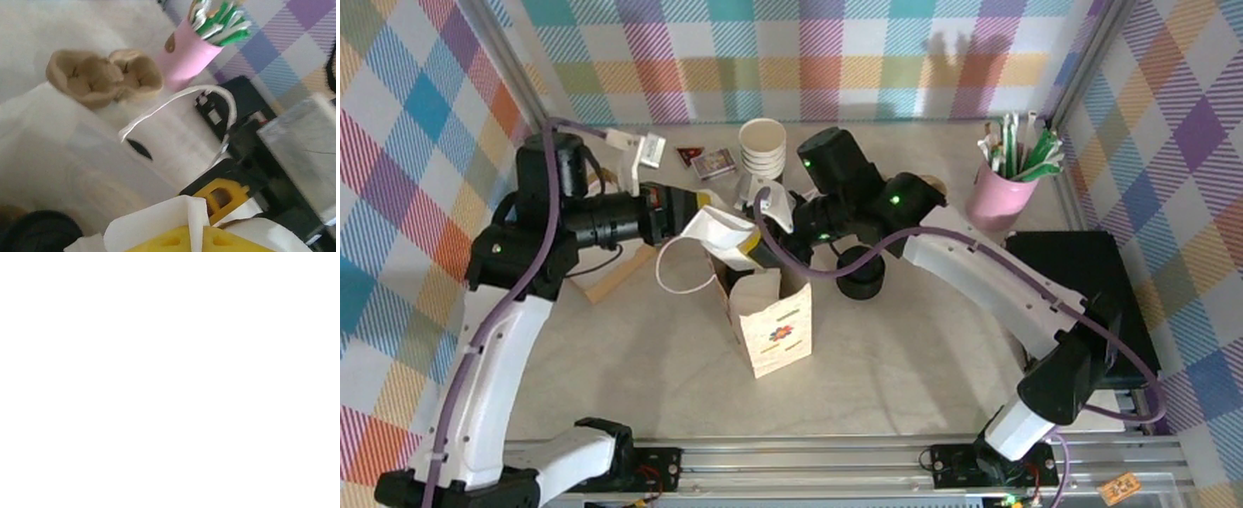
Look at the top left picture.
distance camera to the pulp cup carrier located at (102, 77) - 54 cm
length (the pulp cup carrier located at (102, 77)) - 22 cm
